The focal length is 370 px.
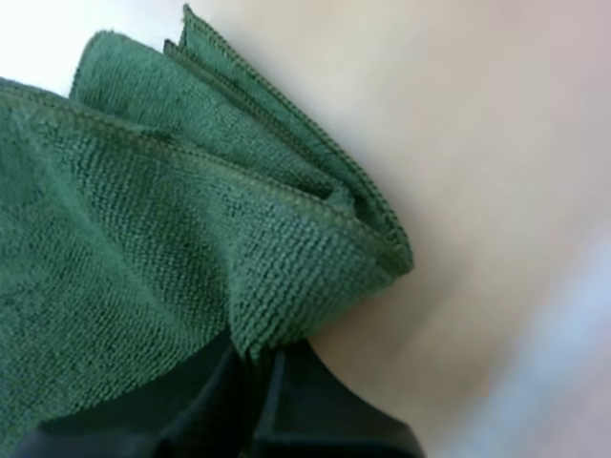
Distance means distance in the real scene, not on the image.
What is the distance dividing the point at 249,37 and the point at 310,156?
0.237 ft

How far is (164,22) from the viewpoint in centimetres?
17.3

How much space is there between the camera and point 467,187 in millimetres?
115

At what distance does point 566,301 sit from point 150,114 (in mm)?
146

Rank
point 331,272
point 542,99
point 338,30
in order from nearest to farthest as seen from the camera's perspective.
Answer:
1. point 331,272
2. point 542,99
3. point 338,30

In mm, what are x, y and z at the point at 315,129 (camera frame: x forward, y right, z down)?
(114, 2, -32)

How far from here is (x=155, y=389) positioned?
65mm

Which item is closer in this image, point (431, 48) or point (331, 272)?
point (331, 272)

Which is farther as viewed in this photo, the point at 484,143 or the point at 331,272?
the point at 484,143

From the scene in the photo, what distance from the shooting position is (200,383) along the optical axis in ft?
0.23

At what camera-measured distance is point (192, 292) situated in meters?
0.12

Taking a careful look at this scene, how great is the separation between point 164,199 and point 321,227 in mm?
54

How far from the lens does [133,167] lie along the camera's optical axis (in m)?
0.11

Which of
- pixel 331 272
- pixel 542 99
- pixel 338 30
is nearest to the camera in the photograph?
pixel 331 272

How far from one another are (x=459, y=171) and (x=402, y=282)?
4.0cm

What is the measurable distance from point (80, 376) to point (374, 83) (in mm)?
142

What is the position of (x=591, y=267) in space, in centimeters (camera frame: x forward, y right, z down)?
(10.0, 7.7, 1.0)

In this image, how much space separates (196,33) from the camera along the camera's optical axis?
5.08 inches

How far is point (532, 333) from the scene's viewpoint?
0.341ft

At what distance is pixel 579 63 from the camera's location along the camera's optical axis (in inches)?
4.17

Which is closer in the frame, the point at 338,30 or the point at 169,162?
the point at 169,162

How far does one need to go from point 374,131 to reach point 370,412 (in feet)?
0.31

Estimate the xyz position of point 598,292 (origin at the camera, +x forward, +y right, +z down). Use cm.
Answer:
(9.9, 7.8, 1.6)
